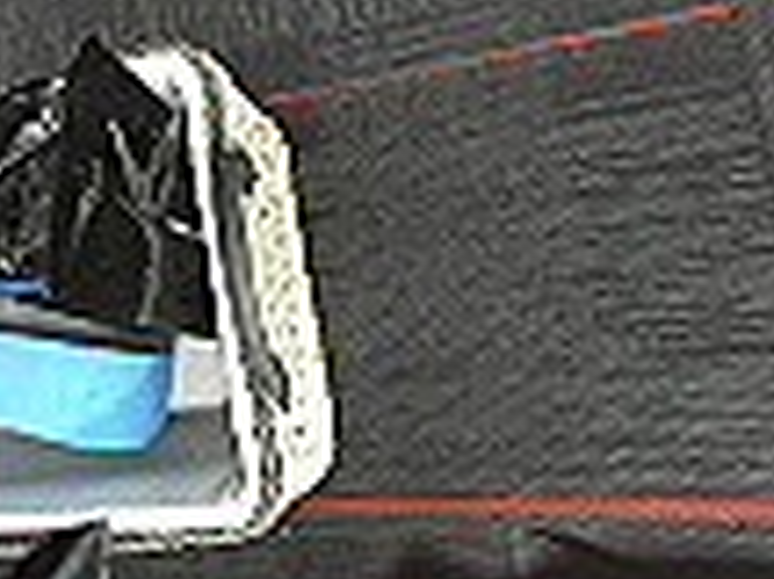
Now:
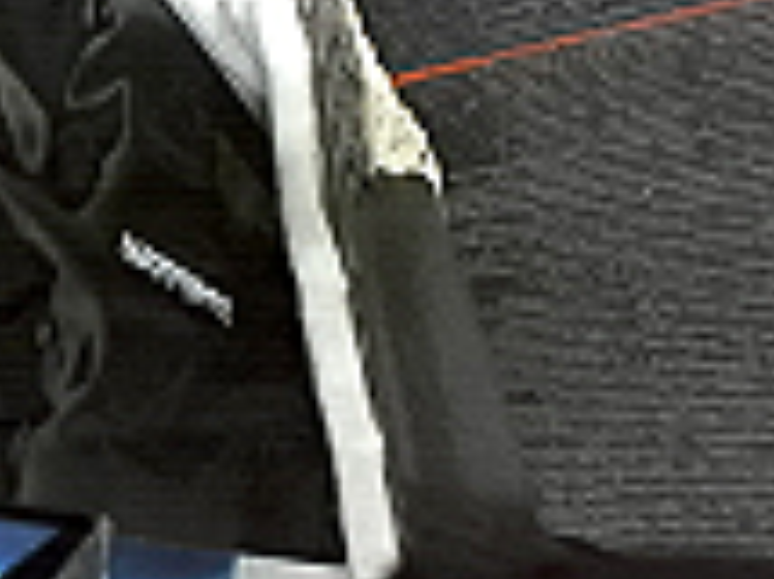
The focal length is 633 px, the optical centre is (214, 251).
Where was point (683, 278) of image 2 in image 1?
[402, 208]
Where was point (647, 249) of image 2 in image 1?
[387, 193]
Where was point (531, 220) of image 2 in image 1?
[334, 179]
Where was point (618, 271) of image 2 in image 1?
[373, 205]
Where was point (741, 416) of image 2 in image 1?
[423, 273]
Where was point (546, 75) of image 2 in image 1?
[344, 101]
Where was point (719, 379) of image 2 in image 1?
[415, 257]
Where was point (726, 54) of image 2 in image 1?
[426, 95]
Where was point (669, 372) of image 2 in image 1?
[393, 254]
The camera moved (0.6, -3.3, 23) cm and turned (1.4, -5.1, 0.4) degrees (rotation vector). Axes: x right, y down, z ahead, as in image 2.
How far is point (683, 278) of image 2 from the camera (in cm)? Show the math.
In image 1: (402, 208)
Lens distortion: small
With the camera's turn undone = (402, 208) rotated by (-1.4, 5.1, -0.4) degrees = (465, 221)
Parallax in x = 465 − 683 = -218 px
Pixels from centre = 465 − 214 = 251 px
Depth = (focal length × move right − pixels from centre × move ahead) / parallax = (633 × 0.6 − 251 × 23) / (-218) = (379.8 − 5773) / (-218) = -5393.2 / (-218) = 24.7 cm
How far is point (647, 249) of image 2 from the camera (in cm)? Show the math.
In image 1: (387, 193)
Lens distortion: small
With the camera's turn undone = (387, 193) rotated by (-1.4, 5.1, -0.4) degrees = (448, 206)
Parallax in x = 448 − 647 = -199 px
Pixels from centre = 448 − 214 = 234 px
Depth = (focal length × move right − pixels from centre × move ahead) / parallax = (633 × 0.6 − 234 × 23) / (-199) = (379.8 − 5382) / (-199) = -5002.2 / (-199) = 25.1 cm
